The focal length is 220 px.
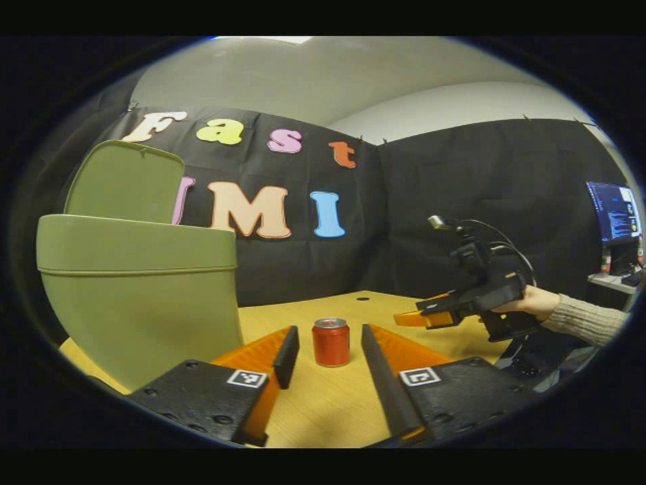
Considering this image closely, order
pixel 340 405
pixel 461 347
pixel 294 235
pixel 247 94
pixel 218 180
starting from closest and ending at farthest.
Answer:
pixel 340 405 < pixel 461 347 < pixel 218 180 < pixel 294 235 < pixel 247 94

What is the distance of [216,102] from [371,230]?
226.6 cm

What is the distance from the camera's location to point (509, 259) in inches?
31.35

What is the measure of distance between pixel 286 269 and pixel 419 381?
0.850m

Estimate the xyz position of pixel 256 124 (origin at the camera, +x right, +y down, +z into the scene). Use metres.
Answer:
(-0.344, -0.681, 0.878)

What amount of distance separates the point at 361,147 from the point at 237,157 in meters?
0.797

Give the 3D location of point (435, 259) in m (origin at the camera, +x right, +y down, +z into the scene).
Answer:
(0.566, 0.093, 0.951)

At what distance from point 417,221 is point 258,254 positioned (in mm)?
831

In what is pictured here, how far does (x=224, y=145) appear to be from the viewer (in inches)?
30.74

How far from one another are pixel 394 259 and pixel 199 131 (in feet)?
4.210

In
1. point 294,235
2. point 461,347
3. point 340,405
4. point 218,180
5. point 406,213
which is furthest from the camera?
point 406,213

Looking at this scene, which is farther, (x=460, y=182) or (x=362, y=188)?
(x=362, y=188)

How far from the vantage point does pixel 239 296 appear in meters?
0.766

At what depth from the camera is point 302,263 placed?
0.926m

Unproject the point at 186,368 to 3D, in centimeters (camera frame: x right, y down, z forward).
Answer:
(-6.3, 6.4, 6.4)

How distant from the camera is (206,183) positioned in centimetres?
73.3

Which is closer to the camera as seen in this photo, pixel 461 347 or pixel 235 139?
pixel 461 347

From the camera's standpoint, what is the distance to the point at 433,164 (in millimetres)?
1024

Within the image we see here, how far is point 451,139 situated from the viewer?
990 millimetres

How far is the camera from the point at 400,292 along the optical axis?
3.562 feet

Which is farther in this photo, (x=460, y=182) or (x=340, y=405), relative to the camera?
(x=460, y=182)

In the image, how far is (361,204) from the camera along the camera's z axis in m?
1.157

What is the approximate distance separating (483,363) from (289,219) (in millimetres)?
902
